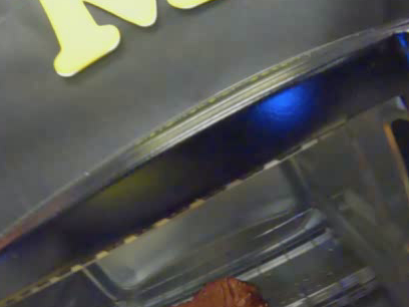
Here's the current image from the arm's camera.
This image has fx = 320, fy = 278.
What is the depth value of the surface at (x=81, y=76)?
461mm

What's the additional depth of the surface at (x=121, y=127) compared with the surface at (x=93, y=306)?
193mm

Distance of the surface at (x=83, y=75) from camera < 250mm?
No

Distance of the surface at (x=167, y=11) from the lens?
453mm

